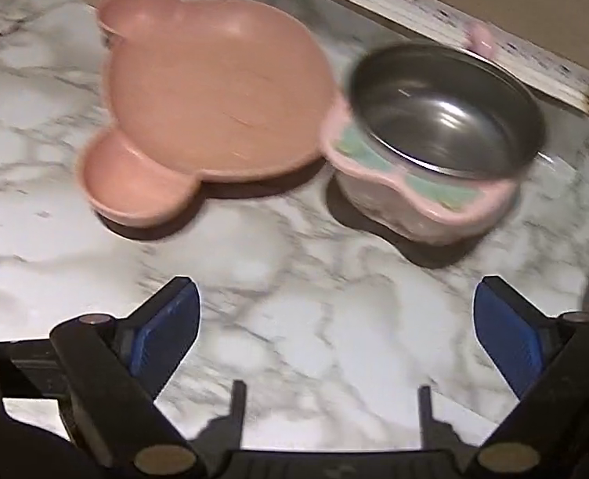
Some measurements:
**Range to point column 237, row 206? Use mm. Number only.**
354

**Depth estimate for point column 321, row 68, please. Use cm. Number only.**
40.4

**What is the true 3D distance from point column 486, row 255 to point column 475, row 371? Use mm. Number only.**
82

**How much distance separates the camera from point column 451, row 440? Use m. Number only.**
0.276

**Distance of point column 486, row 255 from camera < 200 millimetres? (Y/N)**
N

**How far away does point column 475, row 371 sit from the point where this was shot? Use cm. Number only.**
30.1

